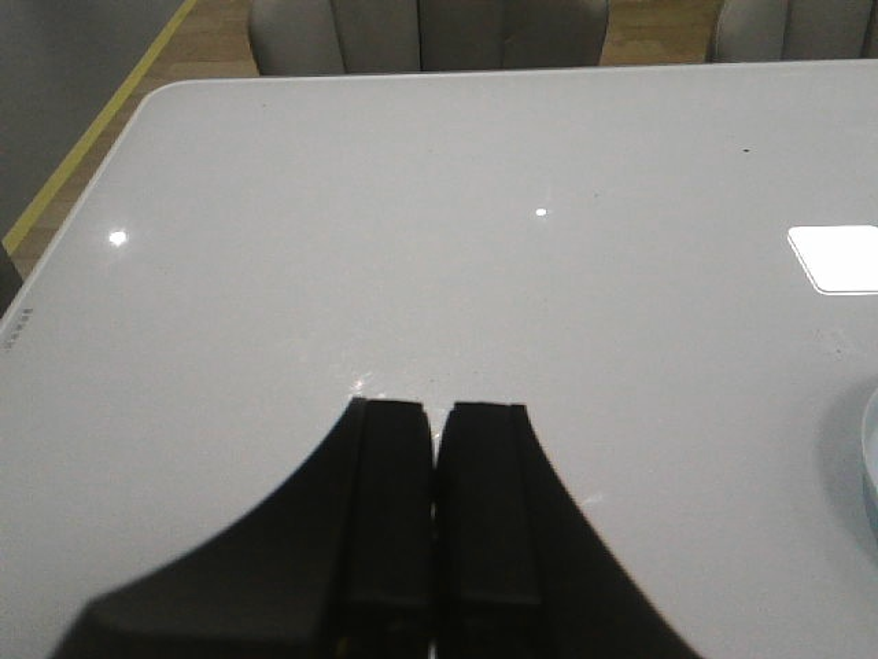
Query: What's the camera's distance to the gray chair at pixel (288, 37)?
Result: 92.1 cm.
